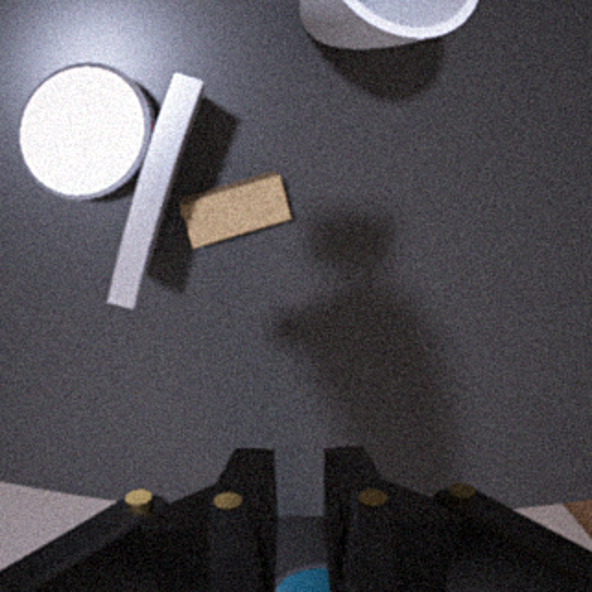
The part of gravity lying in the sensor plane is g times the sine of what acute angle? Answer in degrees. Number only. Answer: 23
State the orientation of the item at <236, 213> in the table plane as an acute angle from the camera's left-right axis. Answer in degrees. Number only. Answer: 14
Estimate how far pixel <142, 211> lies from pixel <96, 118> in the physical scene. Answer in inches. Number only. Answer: 3.1
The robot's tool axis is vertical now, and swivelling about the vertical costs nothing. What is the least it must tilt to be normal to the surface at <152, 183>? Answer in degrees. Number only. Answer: 0
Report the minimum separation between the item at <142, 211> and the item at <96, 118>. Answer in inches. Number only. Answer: 0.2
